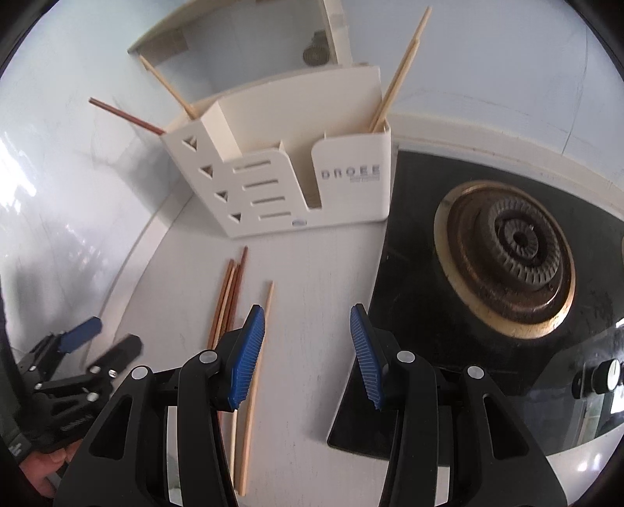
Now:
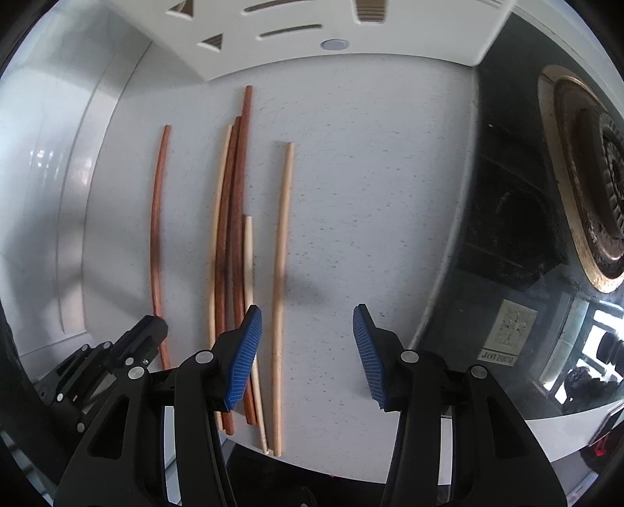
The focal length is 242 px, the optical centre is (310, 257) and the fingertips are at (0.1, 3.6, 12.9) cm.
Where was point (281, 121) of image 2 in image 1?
[266, 268]
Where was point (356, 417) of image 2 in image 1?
[307, 459]
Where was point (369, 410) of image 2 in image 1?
[318, 453]
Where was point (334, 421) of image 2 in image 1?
[289, 461]
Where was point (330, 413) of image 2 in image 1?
[286, 454]
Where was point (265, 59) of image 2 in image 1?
[259, 231]
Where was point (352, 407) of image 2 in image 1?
[304, 448]
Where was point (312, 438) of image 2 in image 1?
[271, 480]
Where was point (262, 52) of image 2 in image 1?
[257, 227]
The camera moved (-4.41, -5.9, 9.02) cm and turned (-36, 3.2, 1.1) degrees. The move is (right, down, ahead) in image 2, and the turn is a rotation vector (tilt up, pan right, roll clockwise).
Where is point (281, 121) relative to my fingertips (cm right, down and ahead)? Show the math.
Match in image 1: (266, 268)
Lens distortion: too large to triangulate
Estimated depth ≈ 13.4 cm
Right of the camera ≈ -1.8 cm
Down from the camera ≈ -8.6 cm
From the fingertips = (right, down, depth) − fingertips = (-1.8, -8.6, 13.4) − (0.1, 3.6, 12.9) = (-1.9, -12.2, 0.5) cm
Would the fingertips close on that exact spot? no
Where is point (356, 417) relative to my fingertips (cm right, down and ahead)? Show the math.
Match in image 1: (307, 459)
Lens distortion: too large to triangulate
Estimated depth ≈ 13.8 cm
Right of the camera ≈ 3.2 cm
Down from the camera ≈ 11.1 cm
From the fingertips = (right, down, depth) − fingertips = (3.2, 11.1, 13.8) − (0.1, 3.6, 12.9) = (3.1, 7.5, 0.9) cm
Would the fingertips close on that exact spot? no
